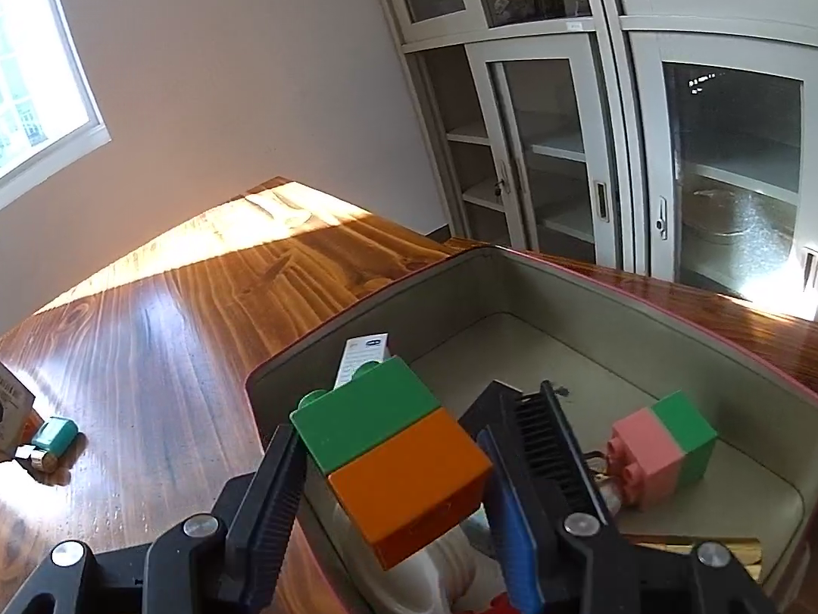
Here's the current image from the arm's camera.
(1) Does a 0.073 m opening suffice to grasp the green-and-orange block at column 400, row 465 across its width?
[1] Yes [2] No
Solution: [1]
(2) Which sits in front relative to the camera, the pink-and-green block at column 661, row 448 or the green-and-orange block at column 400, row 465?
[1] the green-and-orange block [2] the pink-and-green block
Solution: [1]
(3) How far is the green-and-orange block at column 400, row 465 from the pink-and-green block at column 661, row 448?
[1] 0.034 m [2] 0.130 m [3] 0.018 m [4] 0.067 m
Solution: [2]
